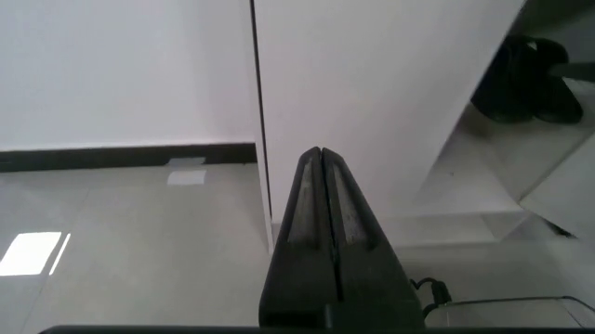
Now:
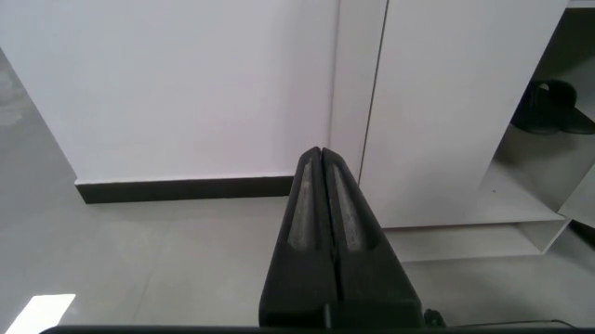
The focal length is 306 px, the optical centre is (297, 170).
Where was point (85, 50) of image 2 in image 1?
out of view
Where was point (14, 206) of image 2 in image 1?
out of view
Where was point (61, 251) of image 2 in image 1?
out of view
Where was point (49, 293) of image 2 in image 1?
out of view
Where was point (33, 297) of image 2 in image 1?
out of view
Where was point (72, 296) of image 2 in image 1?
out of view
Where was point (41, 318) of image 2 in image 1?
out of view
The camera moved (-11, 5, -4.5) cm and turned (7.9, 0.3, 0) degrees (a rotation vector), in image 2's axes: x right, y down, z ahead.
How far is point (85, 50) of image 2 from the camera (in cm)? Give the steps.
Match in image 1: out of view, so can't triangulate
Depth ≈ 53.4 cm
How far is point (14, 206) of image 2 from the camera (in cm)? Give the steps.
Match in image 1: out of view, so can't triangulate
Depth ≈ 70.2 cm
